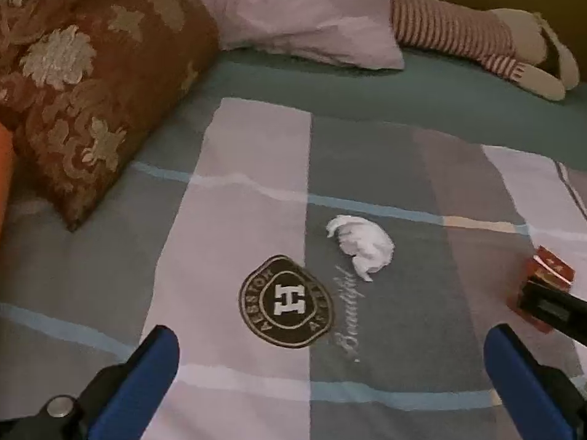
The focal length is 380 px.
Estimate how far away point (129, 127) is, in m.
0.341
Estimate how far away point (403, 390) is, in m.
0.261
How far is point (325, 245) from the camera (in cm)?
35.0
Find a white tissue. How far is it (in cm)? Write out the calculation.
Pixel: (370, 247)
Edge pixels: (342, 215), (382, 267)
Size in the image = sqrt((382 - 342)^2 + (267 - 215)^2) = 66 px
True size ≈ 5.8 cm
Distance from the camera = focal length * true size / size in the image = 380 * 5.8 / 66 = 33.4 cm
